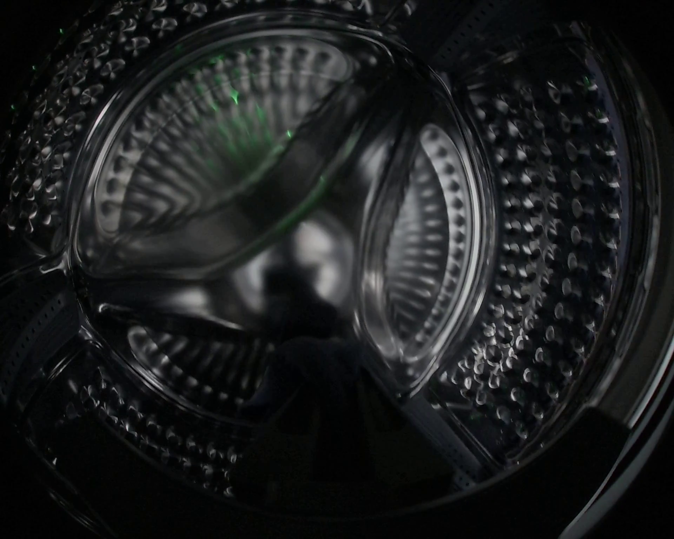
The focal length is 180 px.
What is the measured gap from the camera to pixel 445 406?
191 millimetres

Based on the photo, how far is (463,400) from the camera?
0.591 feet

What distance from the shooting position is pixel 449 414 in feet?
0.590

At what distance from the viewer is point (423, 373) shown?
22.5 centimetres
